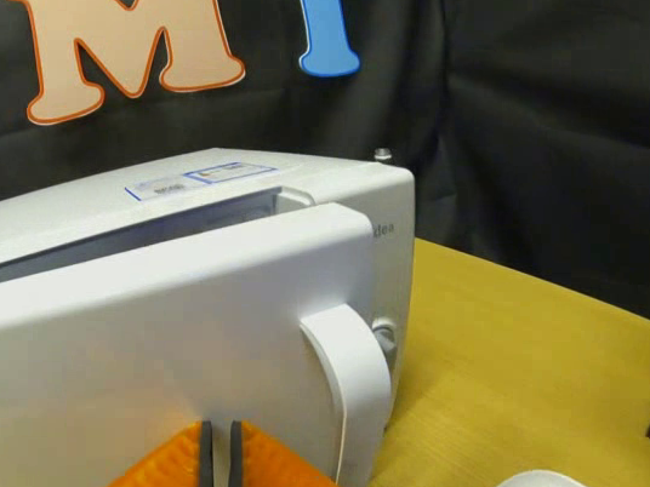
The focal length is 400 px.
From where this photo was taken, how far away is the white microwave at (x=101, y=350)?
Roughly 9.4 centimetres from the viewpoint.
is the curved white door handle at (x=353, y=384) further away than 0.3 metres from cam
no
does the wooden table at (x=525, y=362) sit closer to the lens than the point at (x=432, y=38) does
yes
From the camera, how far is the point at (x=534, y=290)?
I'd estimate 51.2 centimetres.
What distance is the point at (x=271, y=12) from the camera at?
Roughly 54.8 centimetres from the viewpoint.
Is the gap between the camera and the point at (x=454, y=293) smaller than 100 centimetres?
yes
